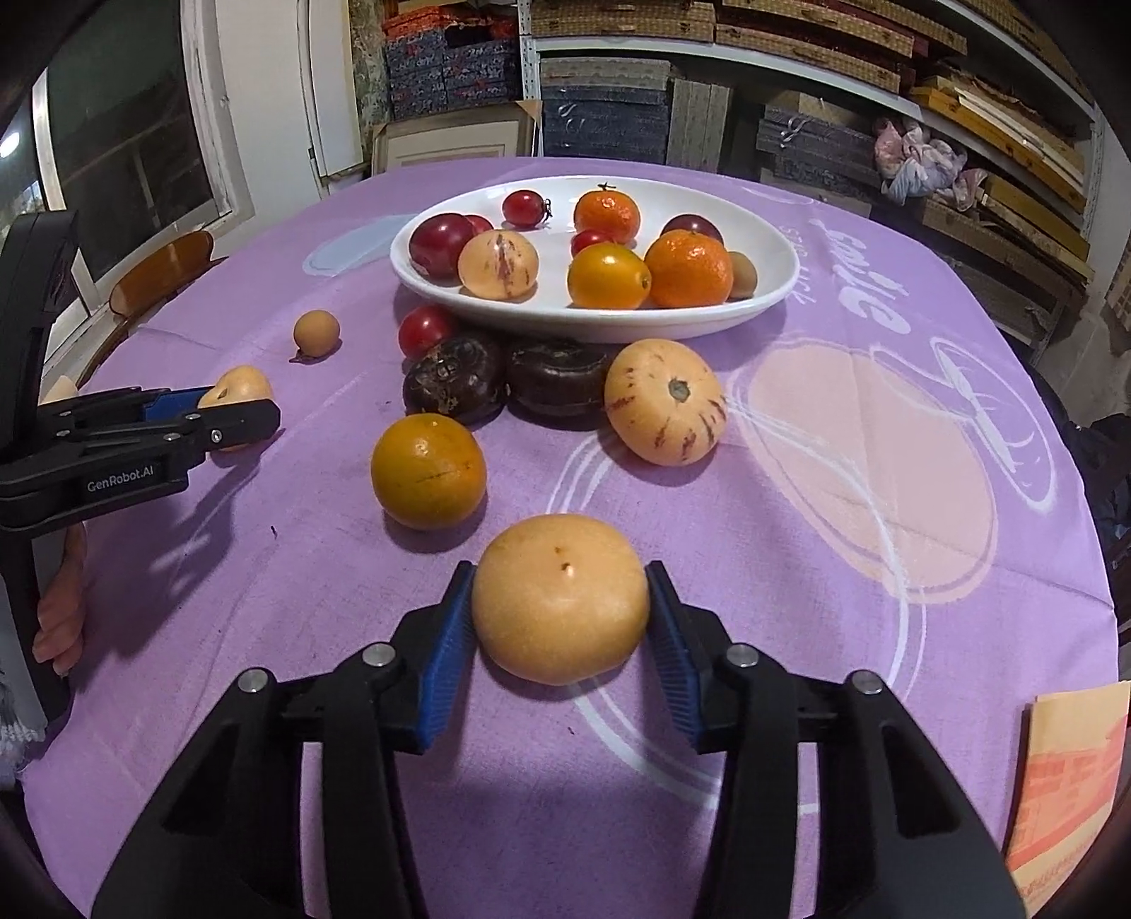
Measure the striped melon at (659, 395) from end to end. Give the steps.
Actual size ≈ 4.8 cm
Opposite edges: (622, 349), (706, 455)
Apparent size = √((706 − 622)² + (455 − 349)²) = 135 px
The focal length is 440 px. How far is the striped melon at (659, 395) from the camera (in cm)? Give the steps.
Distance = focal length × actual size / apparent size = 440 × 4.8 / 135 = 15.6 cm
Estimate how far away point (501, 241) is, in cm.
20.6
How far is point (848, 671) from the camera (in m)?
0.106
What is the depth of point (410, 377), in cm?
17.1
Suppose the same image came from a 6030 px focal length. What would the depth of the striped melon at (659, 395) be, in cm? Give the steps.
Distance = focal length × actual size / apparent size = 6030 × 4.8 / 135 = 214.4 cm
